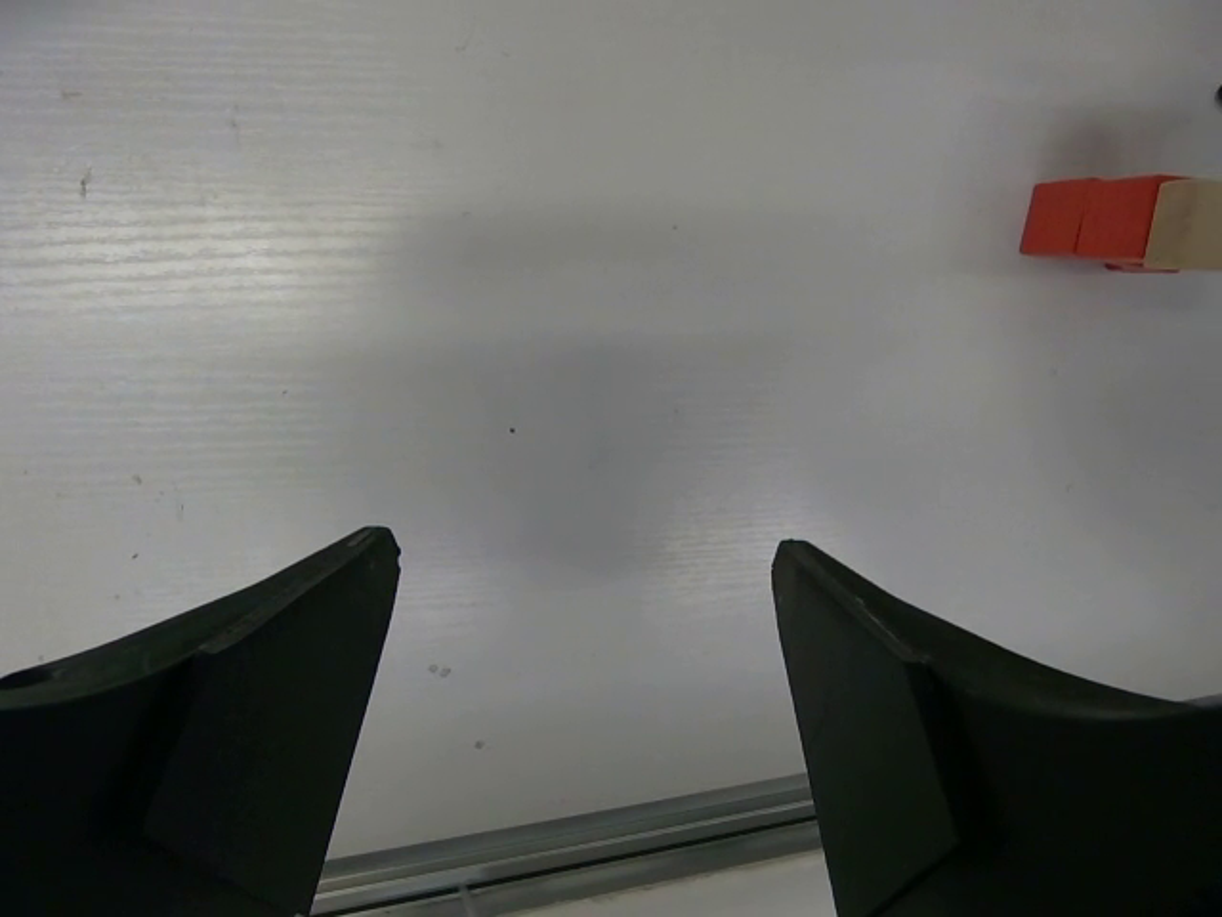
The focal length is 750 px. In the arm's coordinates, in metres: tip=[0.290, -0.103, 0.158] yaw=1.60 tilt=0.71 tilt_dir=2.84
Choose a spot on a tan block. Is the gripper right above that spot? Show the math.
Tan block: at (1186, 230)
Spot straight below the gripper: (495, 428)
Gap right in the image ~ 0.233 m
Gap up in the image ~ 0.074 m
Image right, in the arm's axes = (cos(yaw), sin(yaw)) = (cos(1.60), sin(1.60)) = (-0.029, 1.000)
Image up, in the arm's axes = (-sin(yaw), cos(yaw)) = (-1.000, -0.029)
Move = gap right * image right + gap up * image up = 0.233 * (-0.029, 1.000) + 0.074 * (-1.000, -0.029) = (-0.081, 0.231) m
Goal = tip + move = (0.290, -0.103) + (-0.081, 0.231) = (0.209, 0.128) m
Length of the move = sqrt((-0.081)**2 + 0.231**2) = 0.245 m
Lined up (within 0.02 m)? 0.245 >= 0.02, so no
